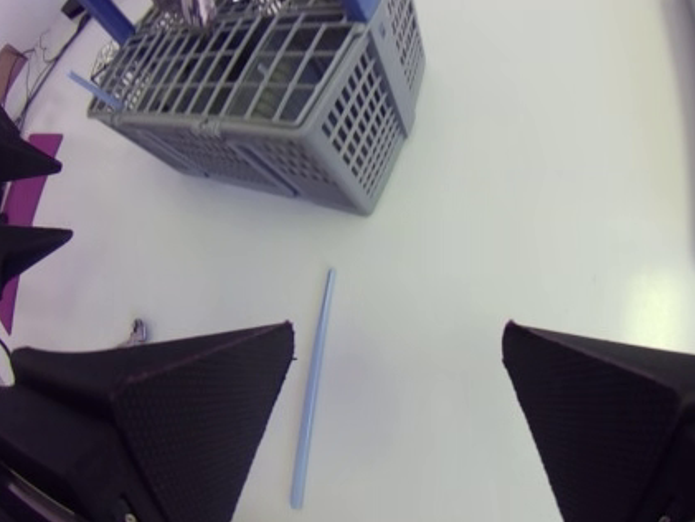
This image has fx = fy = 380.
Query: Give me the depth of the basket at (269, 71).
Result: The camera is 159 millimetres from the basket at (269, 71).
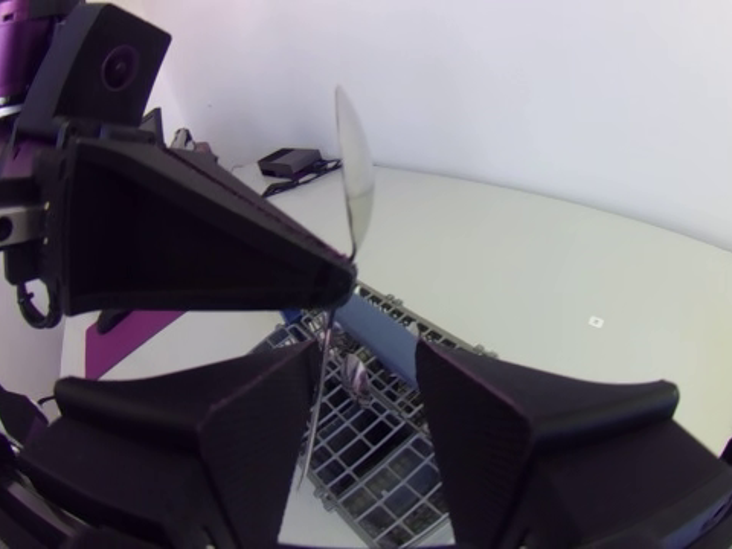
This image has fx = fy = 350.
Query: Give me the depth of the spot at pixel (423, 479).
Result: The camera is 176 millimetres from the spot at pixel (423, 479).
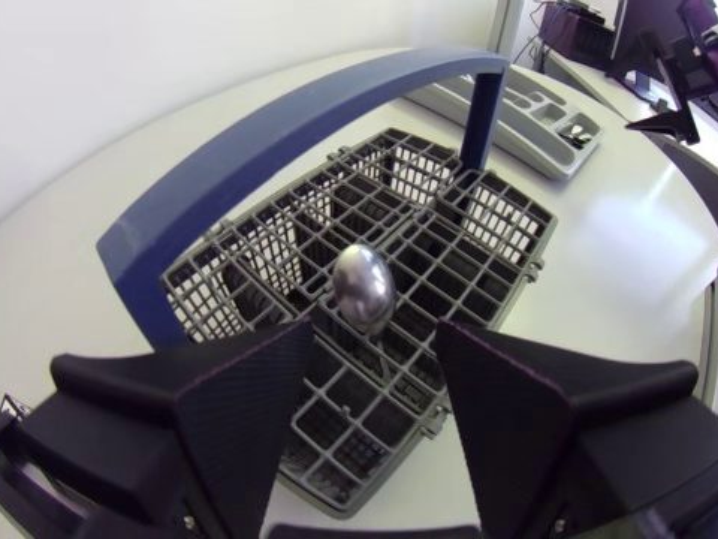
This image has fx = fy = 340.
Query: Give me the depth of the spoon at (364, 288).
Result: The camera is 128 millimetres from the spoon at (364, 288).
